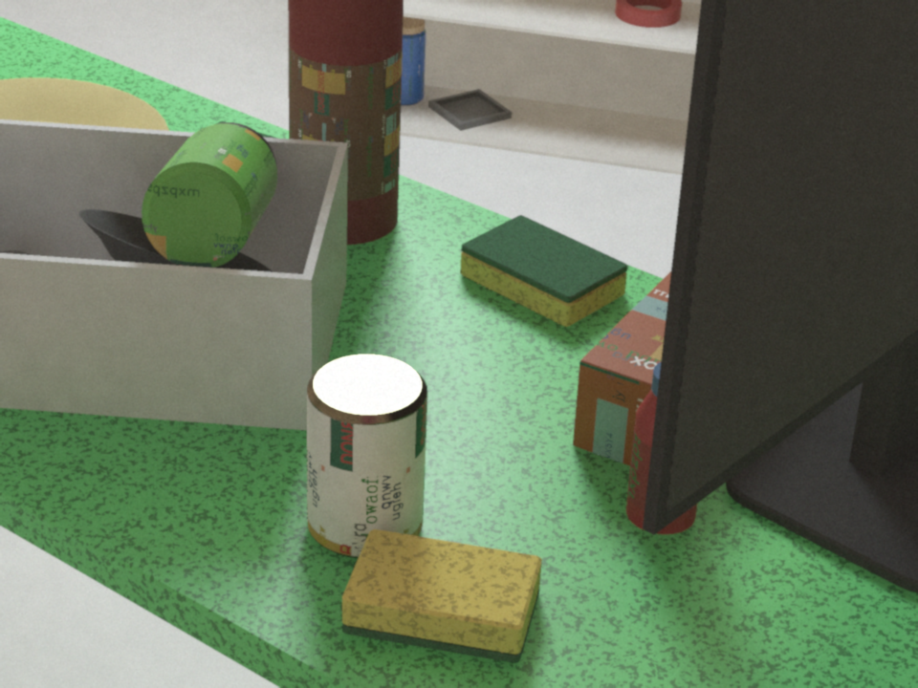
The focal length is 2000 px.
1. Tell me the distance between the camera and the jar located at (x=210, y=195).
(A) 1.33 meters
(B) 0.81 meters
A
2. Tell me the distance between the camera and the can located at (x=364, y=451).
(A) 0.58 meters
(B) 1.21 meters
B
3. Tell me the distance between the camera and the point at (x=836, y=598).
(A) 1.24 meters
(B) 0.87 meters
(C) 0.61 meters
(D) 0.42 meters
A
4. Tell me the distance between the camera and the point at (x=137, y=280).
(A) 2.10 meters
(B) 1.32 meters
B
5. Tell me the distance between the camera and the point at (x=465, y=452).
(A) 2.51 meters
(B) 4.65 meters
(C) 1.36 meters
C
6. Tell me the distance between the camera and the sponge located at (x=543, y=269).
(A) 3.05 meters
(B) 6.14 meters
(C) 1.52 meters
C
